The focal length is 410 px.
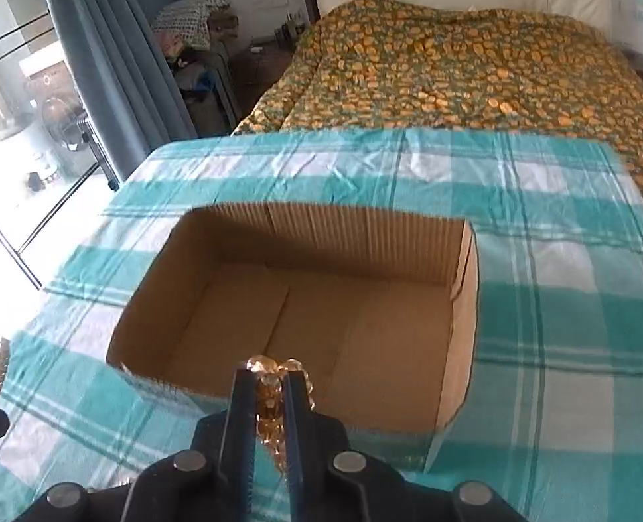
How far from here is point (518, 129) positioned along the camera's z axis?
1115 mm

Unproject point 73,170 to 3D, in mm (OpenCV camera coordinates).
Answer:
(-1432, -549, 2022)

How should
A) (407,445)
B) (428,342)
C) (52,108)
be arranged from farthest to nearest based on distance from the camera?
(52,108) → (428,342) → (407,445)

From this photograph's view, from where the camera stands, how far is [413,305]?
0.39 m

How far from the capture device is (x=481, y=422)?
0.30 m

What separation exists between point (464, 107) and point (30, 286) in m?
1.90

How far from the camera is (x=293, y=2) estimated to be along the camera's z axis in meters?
1.98

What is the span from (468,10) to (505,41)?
0.970 feet

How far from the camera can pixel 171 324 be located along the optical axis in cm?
38.3

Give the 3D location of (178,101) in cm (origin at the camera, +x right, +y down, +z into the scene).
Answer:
(-69.7, -81.1, 185.2)

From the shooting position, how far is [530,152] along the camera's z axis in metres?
0.55

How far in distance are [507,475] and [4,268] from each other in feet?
6.24

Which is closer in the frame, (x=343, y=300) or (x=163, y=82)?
(x=343, y=300)

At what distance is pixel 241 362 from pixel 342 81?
1.40 m

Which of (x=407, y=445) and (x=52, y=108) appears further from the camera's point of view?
(x=52, y=108)

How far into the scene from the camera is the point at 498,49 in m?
1.51

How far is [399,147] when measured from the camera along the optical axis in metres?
0.60

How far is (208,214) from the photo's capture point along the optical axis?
40.9 cm

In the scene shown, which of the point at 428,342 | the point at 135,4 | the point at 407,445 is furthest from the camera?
the point at 135,4

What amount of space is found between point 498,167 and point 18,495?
0.71 meters

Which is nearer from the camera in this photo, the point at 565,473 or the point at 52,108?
the point at 565,473

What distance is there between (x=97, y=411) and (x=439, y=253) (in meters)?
0.37

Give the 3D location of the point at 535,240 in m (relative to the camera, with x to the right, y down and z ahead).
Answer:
(0.247, -0.025, 0.422)
